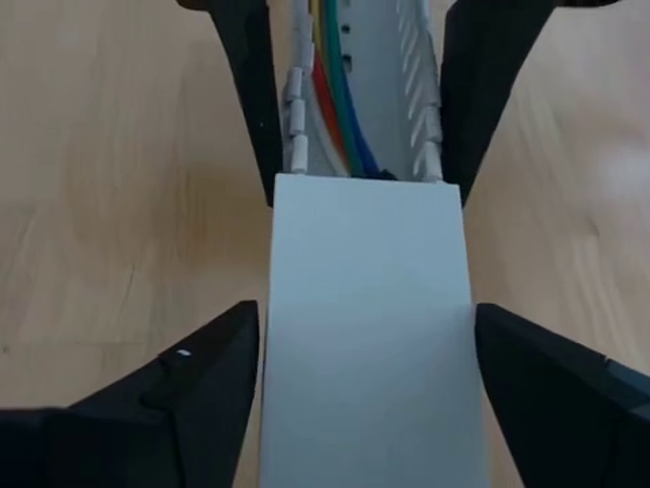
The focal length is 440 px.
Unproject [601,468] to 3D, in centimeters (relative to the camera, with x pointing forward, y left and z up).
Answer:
(6.2, -3.9, -3.2)

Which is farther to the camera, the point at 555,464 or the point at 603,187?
the point at 603,187

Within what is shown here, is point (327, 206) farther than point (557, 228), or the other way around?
point (557, 228)

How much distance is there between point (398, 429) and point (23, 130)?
19.2cm

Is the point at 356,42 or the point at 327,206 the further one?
the point at 356,42

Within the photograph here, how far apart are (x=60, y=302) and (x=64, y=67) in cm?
11.9

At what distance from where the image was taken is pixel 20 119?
189 millimetres

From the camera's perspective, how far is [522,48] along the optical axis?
12.9 cm

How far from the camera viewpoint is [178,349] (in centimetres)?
7.8

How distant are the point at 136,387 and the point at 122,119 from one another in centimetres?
16.0

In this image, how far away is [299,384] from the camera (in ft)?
0.34

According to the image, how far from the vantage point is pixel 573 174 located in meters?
0.20

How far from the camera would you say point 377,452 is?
10.0cm

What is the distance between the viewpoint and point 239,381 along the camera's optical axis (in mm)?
87

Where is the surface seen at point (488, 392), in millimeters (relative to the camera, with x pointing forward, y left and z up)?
(95, -35, -32)

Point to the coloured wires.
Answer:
[337,94]

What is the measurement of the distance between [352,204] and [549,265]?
99 millimetres

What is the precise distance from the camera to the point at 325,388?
4.09 inches
